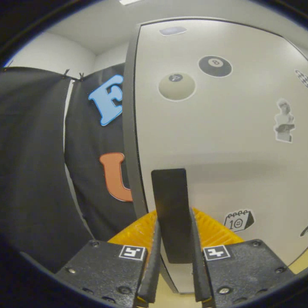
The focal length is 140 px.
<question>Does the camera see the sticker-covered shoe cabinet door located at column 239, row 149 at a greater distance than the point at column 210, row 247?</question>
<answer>yes</answer>
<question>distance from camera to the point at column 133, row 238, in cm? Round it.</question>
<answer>8 cm</answer>
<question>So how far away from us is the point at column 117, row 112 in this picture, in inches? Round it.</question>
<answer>30 in</answer>
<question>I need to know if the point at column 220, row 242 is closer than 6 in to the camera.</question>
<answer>yes</answer>
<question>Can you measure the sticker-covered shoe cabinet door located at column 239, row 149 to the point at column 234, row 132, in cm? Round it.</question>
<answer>2 cm</answer>
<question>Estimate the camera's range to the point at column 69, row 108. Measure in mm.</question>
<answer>823 mm</answer>
